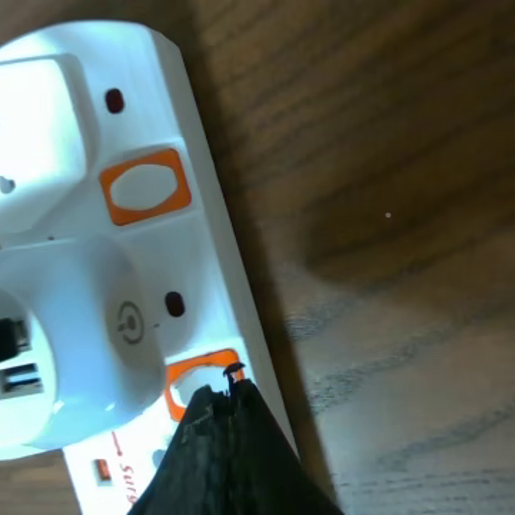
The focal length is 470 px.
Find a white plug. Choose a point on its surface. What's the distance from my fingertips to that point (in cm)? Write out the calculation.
Where the fingertips would meet: pixel (209, 425), depth ≈ 9.5 cm
White plug: pixel (79, 384), depth ≈ 9.4 cm
Forward = object depth - fingertip depth = 9.4 - 9.5 = -0.1 cm
Right of the fingertips ≈ -2.6 cm
Down from the fingertips ≈ -0.9 cm
Straight-line distance = √(forward² + right² + down²) = √((-0.1)² + (-2.6)² + (-0.9)²) = 2.8 cm
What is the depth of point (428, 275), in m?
0.12
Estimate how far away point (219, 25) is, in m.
0.13
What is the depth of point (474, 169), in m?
0.11
